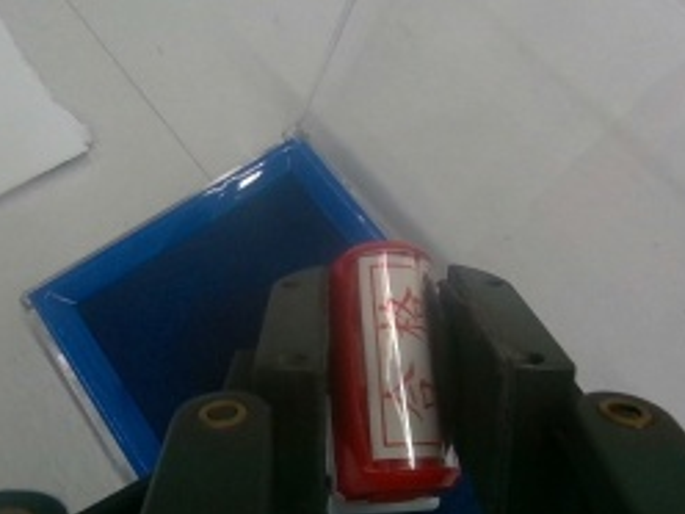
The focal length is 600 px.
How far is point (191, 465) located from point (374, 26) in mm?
183

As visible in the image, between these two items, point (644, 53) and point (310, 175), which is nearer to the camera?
point (310, 175)

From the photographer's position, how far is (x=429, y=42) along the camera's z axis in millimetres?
209

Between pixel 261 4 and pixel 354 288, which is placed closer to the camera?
pixel 354 288

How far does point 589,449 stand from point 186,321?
0.345 feet

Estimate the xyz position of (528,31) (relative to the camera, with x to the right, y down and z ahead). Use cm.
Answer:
(6.5, -7.9, 21.5)

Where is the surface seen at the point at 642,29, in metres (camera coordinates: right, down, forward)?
(0.107, -0.082, 0.219)

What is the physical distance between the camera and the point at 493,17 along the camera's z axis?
21.6cm

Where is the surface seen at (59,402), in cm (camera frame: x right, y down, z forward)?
(-7.2, 3.7, 15.1)

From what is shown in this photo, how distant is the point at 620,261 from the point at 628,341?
0.025 m

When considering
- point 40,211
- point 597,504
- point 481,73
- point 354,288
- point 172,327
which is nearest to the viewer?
point 597,504

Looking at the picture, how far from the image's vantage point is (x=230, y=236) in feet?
0.513

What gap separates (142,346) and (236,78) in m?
0.097

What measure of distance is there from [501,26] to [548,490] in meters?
0.181

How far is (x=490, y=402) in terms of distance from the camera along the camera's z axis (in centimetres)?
7.6

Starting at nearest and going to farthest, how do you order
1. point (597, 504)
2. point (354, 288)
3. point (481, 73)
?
point (597, 504)
point (354, 288)
point (481, 73)

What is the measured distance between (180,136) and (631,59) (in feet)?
0.511

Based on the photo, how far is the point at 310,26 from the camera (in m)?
0.209

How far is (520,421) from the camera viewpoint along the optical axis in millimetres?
73

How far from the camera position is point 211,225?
0.157 m

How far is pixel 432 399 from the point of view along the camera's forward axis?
0.088 metres

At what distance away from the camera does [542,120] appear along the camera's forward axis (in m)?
0.198
